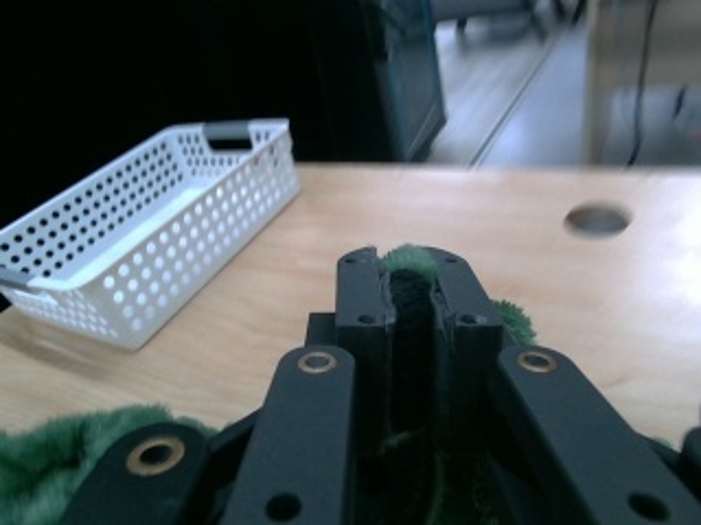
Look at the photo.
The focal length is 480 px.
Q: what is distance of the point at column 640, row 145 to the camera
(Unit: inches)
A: 60.5 inches
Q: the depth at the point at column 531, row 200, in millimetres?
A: 418 millimetres
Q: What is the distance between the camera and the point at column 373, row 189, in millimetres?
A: 511 millimetres
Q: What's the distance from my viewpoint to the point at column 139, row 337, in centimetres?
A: 39.7 centimetres
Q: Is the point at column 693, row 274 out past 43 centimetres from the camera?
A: no
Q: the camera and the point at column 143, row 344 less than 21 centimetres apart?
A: no
